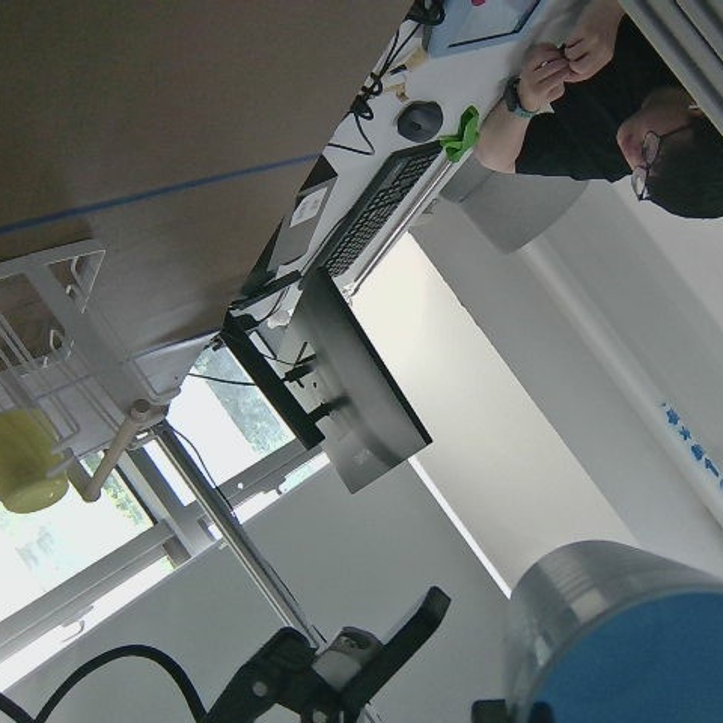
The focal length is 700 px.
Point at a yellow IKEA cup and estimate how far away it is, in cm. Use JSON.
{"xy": [17, 458], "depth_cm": 65.1}
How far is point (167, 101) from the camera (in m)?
0.550
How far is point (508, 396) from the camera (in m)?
2.517
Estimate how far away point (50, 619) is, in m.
2.279
